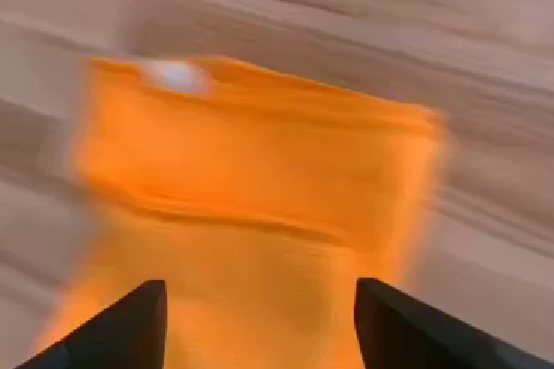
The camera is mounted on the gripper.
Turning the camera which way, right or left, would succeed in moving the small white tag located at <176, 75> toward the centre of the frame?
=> left
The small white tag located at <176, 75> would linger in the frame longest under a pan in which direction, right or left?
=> left
